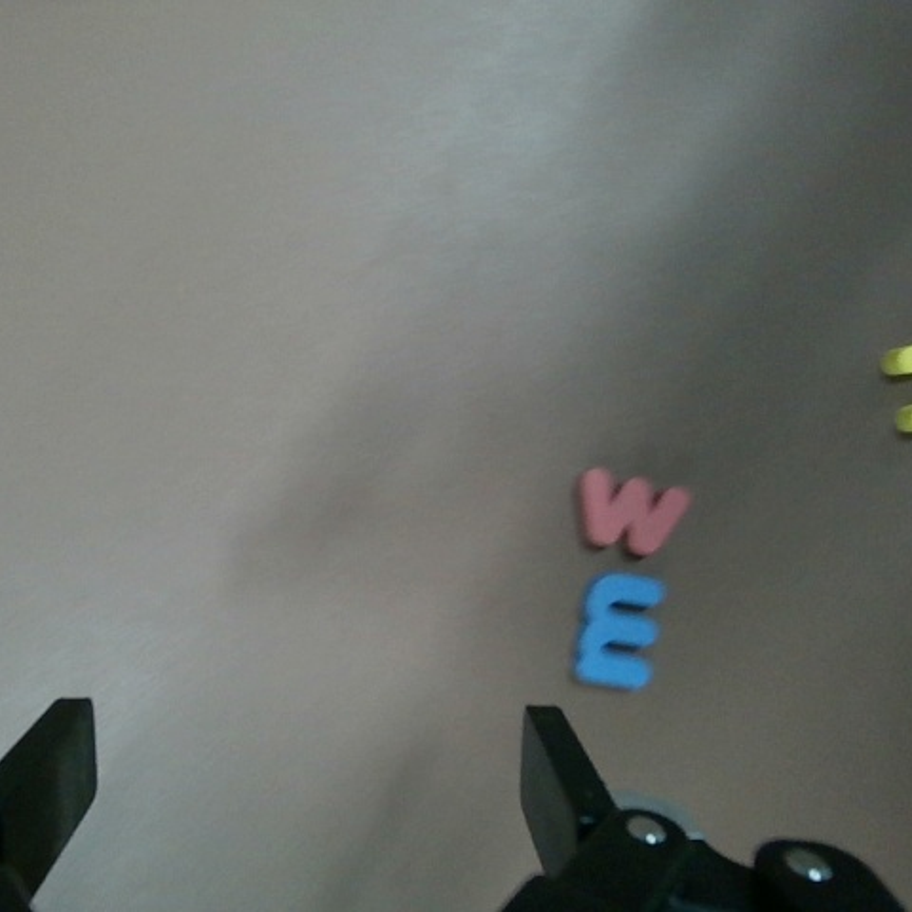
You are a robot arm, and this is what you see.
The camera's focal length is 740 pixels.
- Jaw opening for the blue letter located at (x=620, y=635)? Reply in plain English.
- The blue letter located at (x=620, y=635) is approximately 26 mm in width.
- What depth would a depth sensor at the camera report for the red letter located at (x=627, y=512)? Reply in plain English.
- Relative to the camera, the red letter located at (x=627, y=512) sits at a depth of 245 mm.
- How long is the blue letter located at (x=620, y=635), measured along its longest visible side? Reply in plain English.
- The longest side of the blue letter located at (x=620, y=635) is approximately 38 mm.
